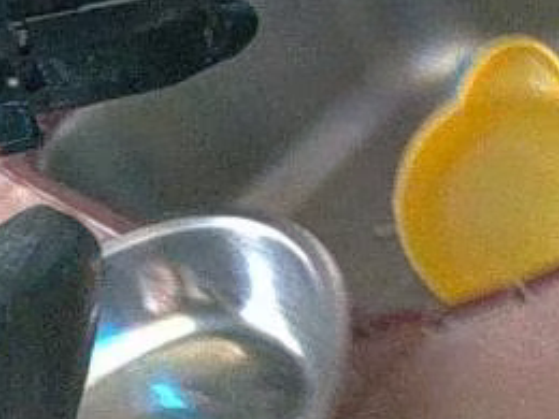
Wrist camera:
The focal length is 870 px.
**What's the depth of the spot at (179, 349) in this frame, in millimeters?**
251 millimeters

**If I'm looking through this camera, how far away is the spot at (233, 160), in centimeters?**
57.6 centimeters

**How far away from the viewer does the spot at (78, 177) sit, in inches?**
19.9 inches

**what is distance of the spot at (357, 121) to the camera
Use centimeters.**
61.1 centimeters

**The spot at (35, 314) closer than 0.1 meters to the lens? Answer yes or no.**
Yes

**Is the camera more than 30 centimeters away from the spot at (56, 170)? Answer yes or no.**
Yes

